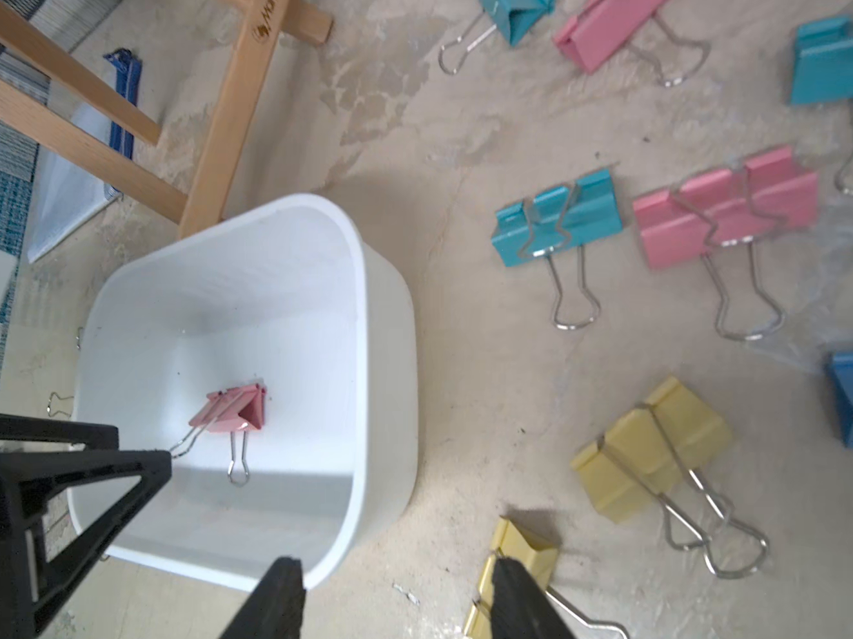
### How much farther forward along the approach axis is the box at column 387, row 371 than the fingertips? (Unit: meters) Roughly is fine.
About 0.10 m.

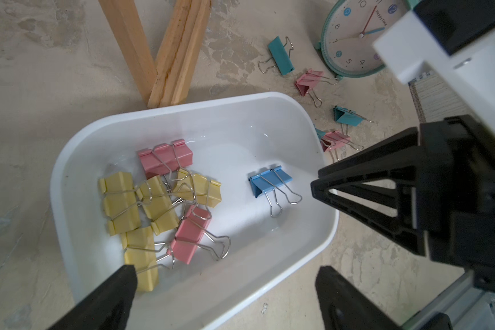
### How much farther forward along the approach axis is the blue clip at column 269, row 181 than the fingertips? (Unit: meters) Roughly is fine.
About 0.15 m.

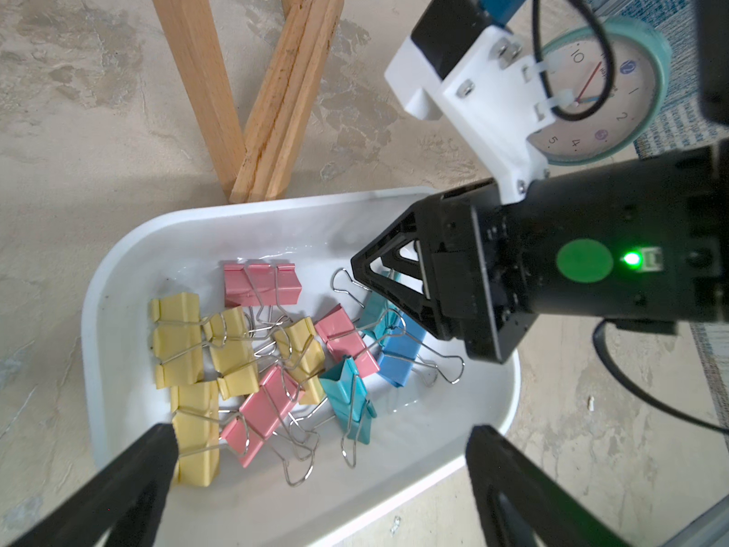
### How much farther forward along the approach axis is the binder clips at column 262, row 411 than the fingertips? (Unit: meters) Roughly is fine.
About 0.07 m.

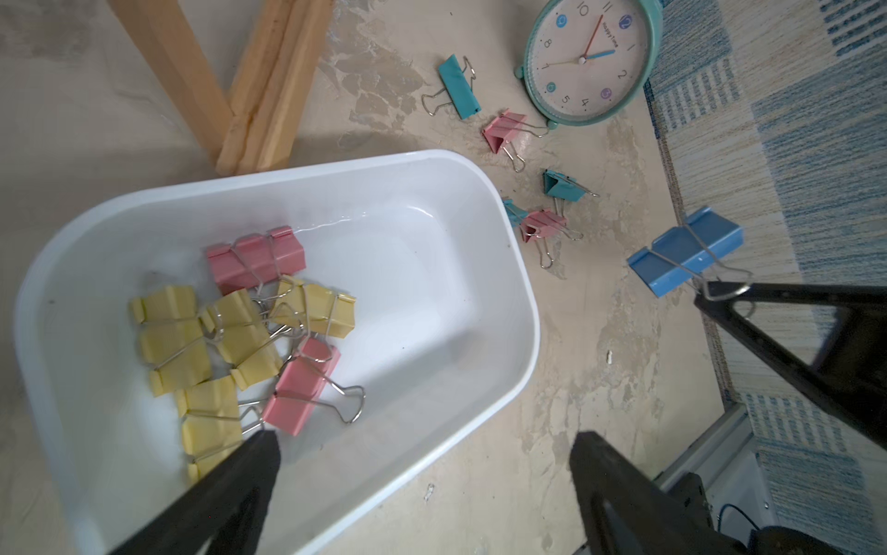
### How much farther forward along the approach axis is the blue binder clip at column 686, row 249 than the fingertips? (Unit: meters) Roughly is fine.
About 0.11 m.

